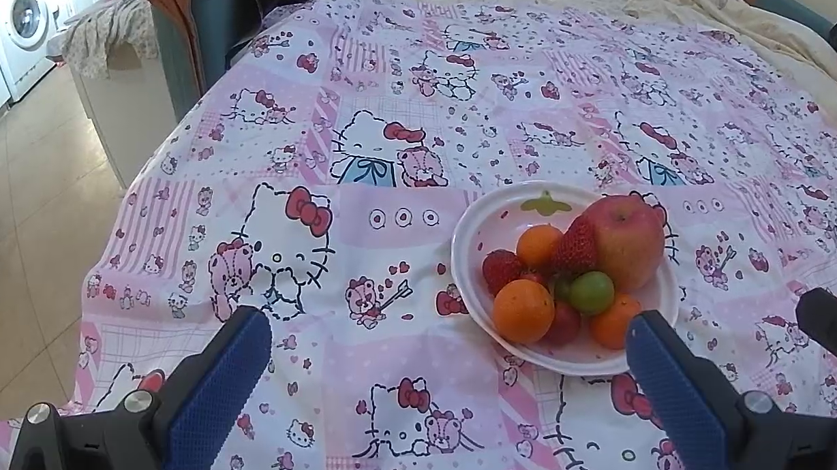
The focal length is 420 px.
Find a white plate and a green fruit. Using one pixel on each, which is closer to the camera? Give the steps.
White plate: pixel (495, 219), depth ~ 37.2 cm
Green fruit: pixel (594, 290), depth ~ 28.1 cm
Compare the depths: 28.1 < 37.2
Closer to the camera: green fruit
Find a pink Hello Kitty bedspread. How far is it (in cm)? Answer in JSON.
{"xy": [397, 462], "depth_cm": 21.0}
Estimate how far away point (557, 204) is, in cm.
39.5
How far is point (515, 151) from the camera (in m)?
0.44
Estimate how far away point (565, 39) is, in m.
0.70
